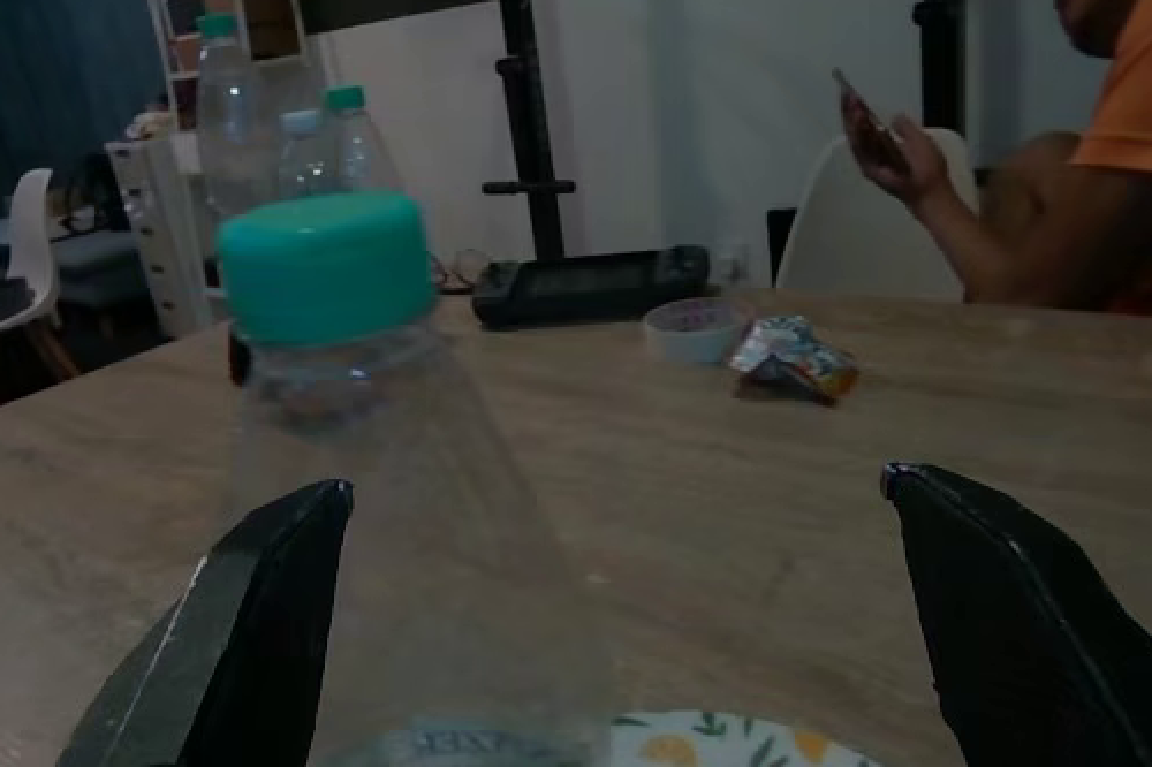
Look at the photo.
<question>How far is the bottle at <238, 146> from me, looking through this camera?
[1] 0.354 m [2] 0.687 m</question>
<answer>[2]</answer>
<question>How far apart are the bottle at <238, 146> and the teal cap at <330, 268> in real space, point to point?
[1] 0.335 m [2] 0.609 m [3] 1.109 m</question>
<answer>[2]</answer>
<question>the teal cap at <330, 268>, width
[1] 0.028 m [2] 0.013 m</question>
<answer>[1]</answer>
